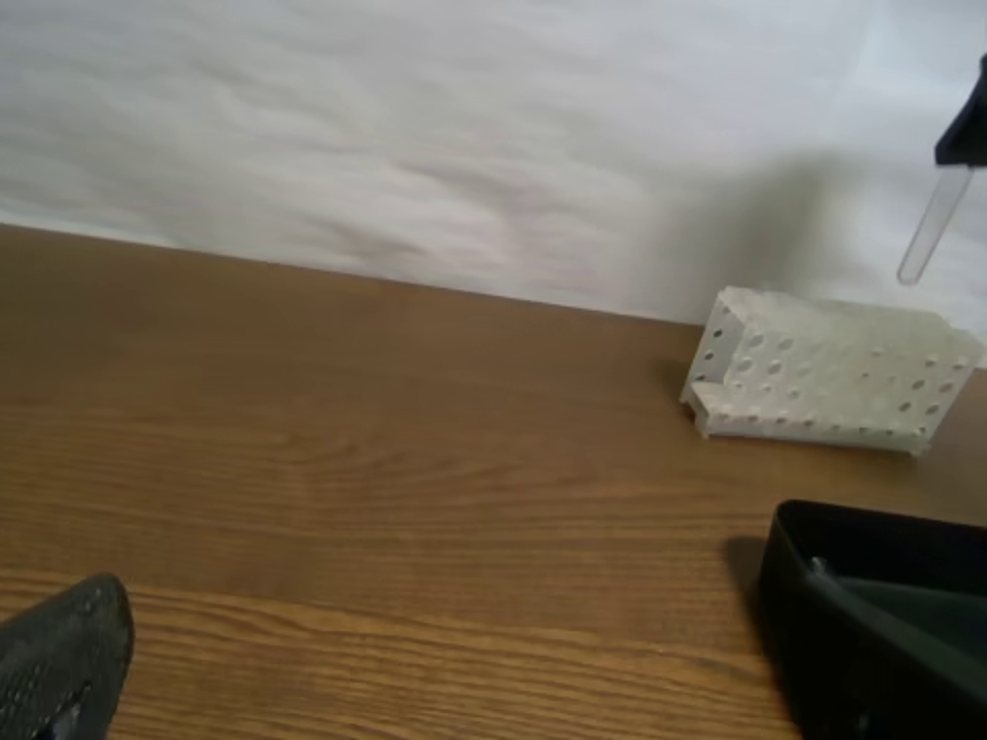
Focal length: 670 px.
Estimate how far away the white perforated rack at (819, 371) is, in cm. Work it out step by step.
Actual span ≈ 18.4 cm
Edges: (696, 358), (960, 391)
Apparent span = √((960 − 696)² + (391 − 358)²) = 266 px
Depth = focal length × actual span / apparent span = 670 × 18.4 / 266 = 46.3 cm
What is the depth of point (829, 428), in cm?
48.0
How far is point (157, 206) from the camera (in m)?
0.615
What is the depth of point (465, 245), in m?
0.622
